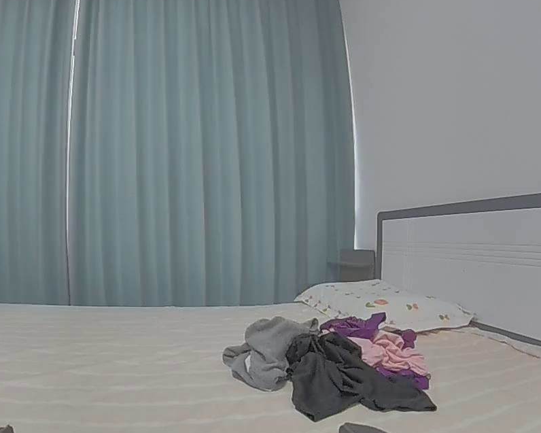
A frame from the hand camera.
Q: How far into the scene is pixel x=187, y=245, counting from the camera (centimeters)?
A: 192.7 cm
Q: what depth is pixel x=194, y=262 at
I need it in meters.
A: 1.932 m
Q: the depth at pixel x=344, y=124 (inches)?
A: 87.9 in
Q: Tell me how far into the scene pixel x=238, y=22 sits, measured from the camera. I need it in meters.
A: 2.099 m
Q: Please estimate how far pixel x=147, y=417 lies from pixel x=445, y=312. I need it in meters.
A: 1.089 m
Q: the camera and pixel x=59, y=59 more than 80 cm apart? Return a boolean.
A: True
